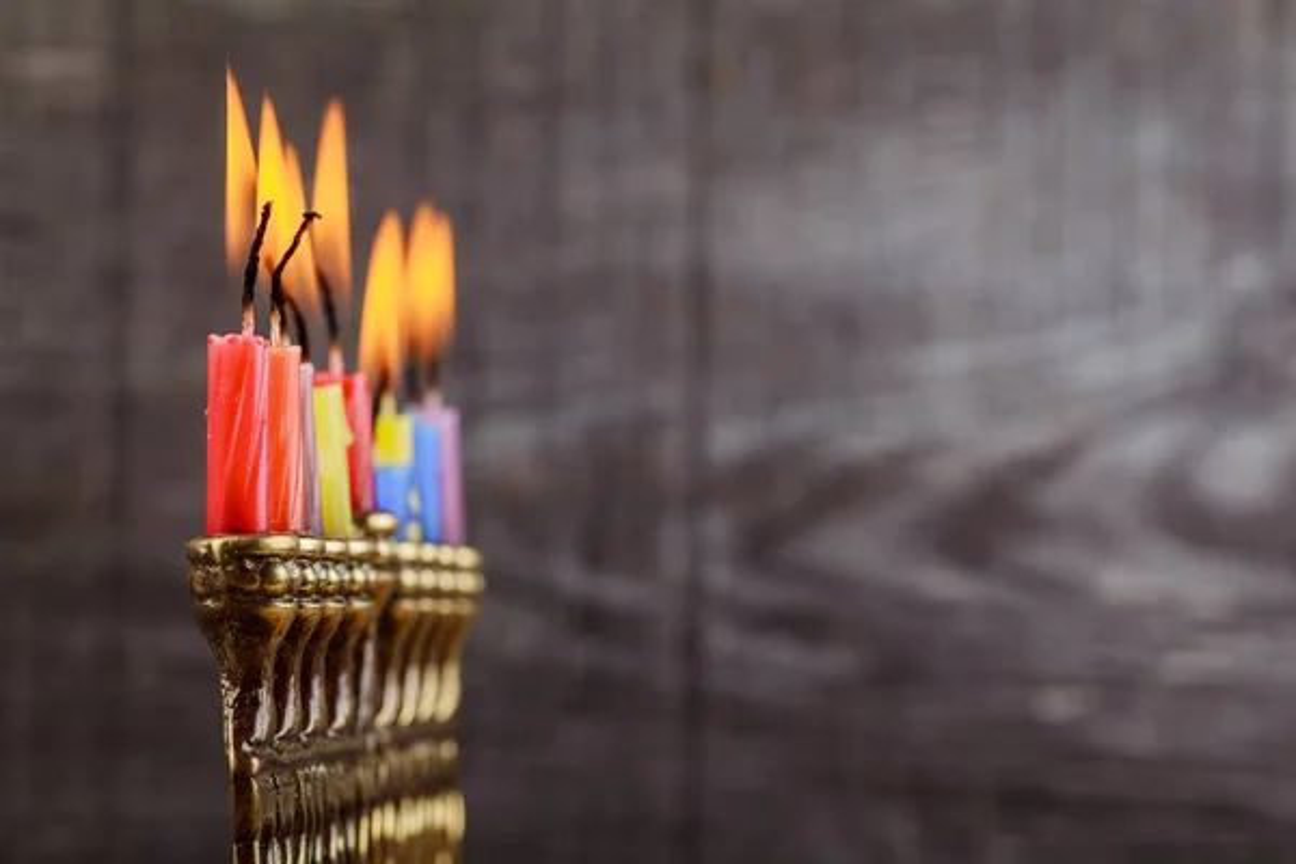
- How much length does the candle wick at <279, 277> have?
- about 1.9 centimeters
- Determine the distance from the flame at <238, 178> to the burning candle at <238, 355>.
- about 5.1 centimeters
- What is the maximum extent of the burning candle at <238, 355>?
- about 6.3 centimeters
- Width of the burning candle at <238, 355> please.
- about 0.8 centimeters
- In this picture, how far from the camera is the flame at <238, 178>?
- about 43.3 centimeters
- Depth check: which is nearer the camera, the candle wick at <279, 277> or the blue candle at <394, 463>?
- the candle wick
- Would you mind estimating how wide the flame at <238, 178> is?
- about 0.5 centimeters
